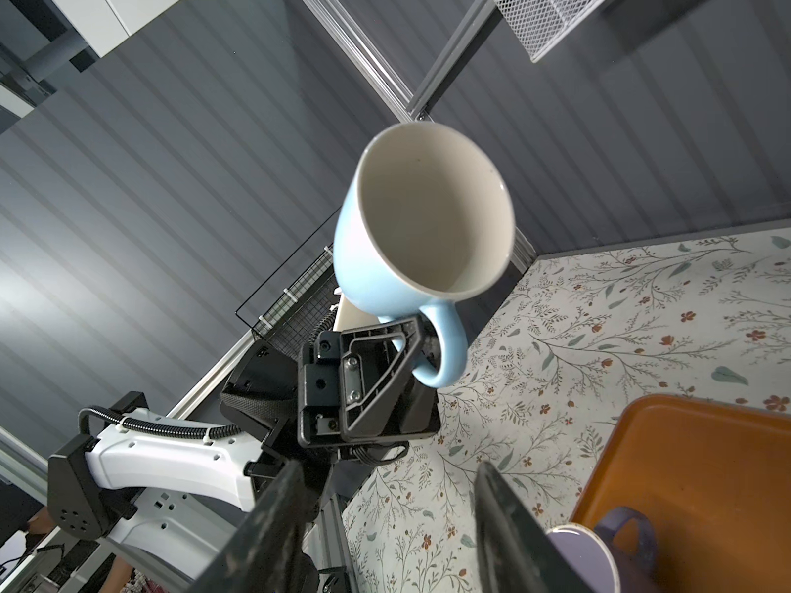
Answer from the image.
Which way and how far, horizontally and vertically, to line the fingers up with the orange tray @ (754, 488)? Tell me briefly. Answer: 0.301 meters right and 0.171 meters down, then it's aligned.
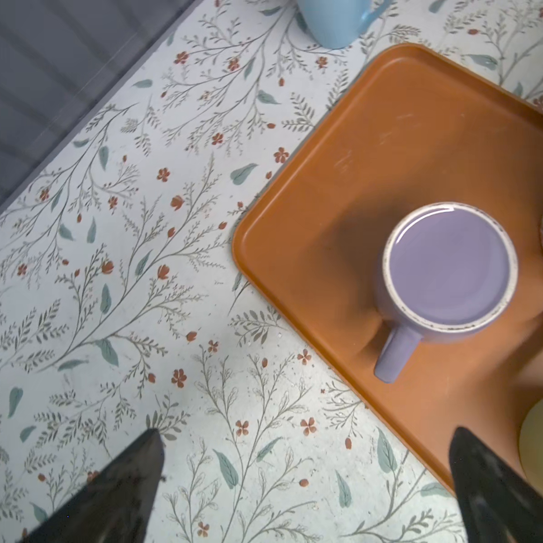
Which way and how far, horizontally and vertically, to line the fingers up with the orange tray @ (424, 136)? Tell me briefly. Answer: 0.115 meters right and 0.065 meters up, then it's aligned.
